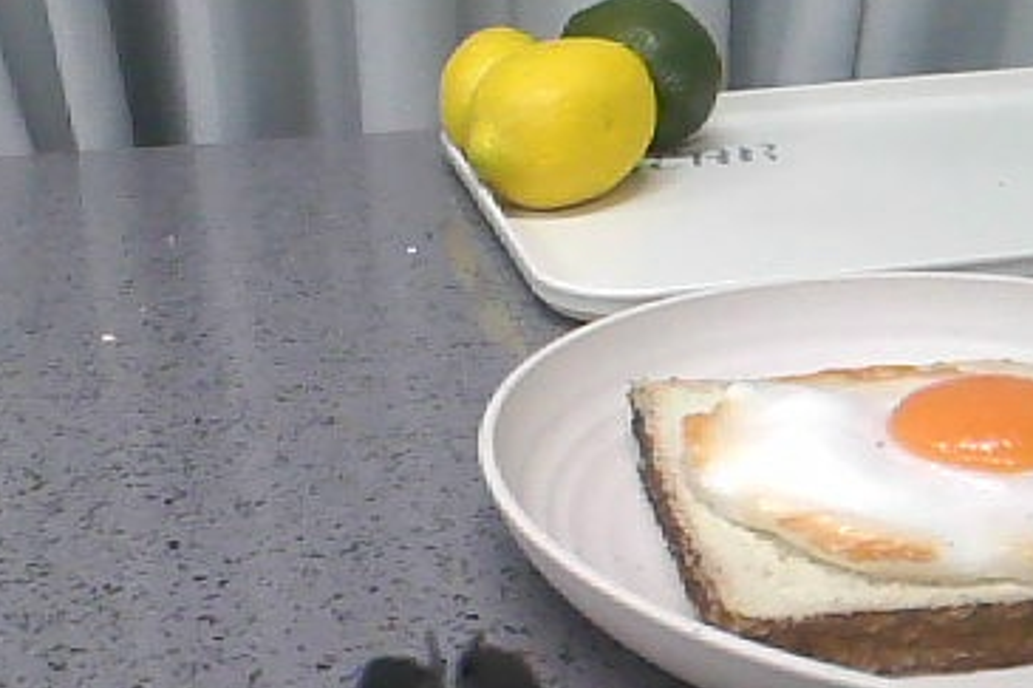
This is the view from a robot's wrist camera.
How broad is the lemon at (561, 109)? Use millimeters.
77

Work out which of the lemon at (561, 109) and the egg-topped sandwich is closer to the camera.
egg-topped sandwich

camera to the plate at (612, 547) distance pls
Use millimeters.
294

